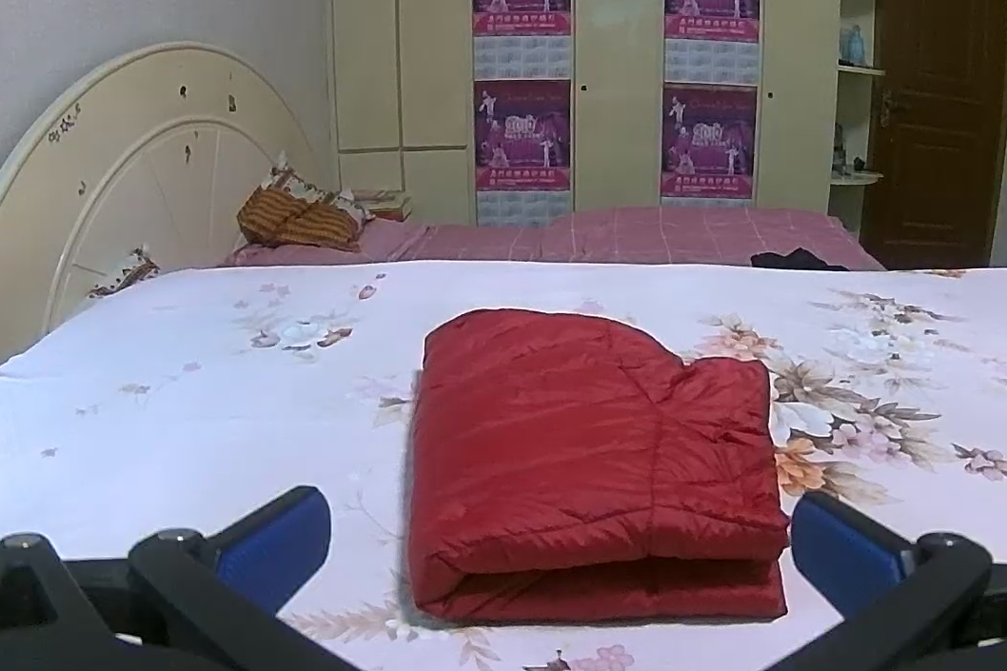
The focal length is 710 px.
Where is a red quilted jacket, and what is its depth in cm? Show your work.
Location: (591, 452)
Endpoints: (405, 467), (776, 467)
Size in the image = 776 - 405 = 371 px
True size ≈ 24.4 cm
Depth = focal length × true size / size in the image = 710 × 24.4 / 371 = 46.7 cm
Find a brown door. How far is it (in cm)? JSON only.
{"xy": [934, 81], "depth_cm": 305.3}
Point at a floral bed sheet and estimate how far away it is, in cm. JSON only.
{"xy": [106, 443], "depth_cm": 53.6}
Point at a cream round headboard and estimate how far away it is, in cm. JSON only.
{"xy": [144, 176], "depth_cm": 141.6}
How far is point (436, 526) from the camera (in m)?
0.390
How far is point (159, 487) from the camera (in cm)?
48.3
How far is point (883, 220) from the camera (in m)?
3.334
